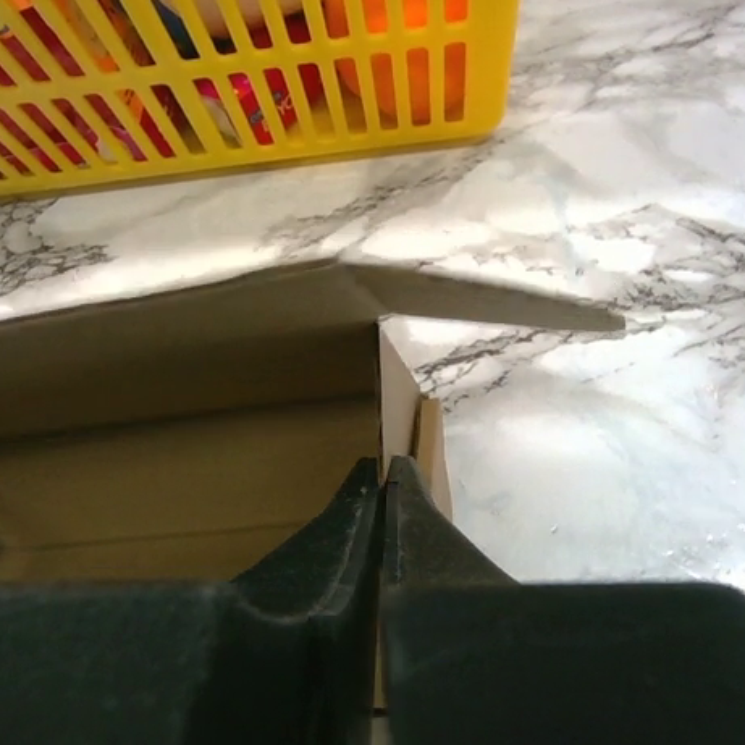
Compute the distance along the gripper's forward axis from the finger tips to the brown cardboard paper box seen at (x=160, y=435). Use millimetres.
Approx. 50 millimetres.

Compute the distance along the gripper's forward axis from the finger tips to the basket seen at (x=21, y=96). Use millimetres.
Approx. 174 millimetres.

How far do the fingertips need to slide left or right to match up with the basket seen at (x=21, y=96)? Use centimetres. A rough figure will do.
15 centimetres to the left.

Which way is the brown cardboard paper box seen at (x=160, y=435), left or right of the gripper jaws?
Left.

